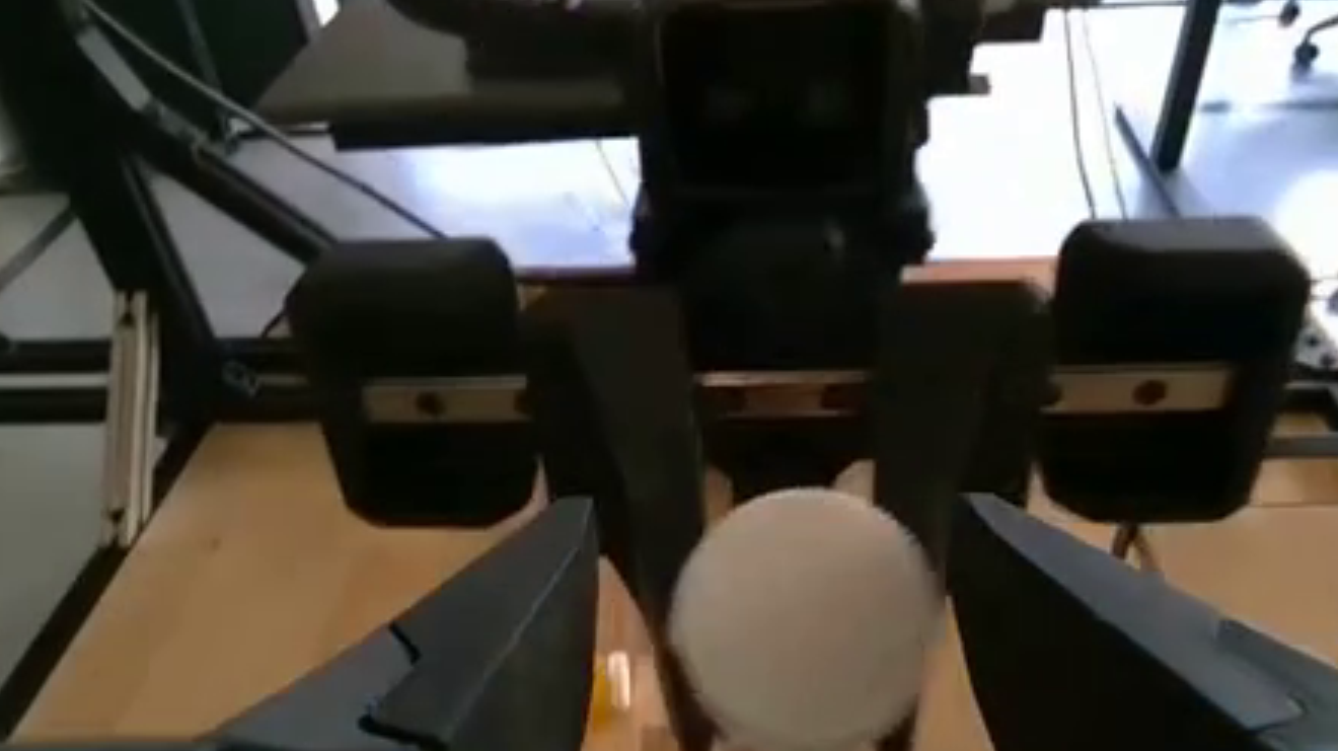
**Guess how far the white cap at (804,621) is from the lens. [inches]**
about 3.8 inches

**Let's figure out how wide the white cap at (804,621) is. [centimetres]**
about 2.6 centimetres

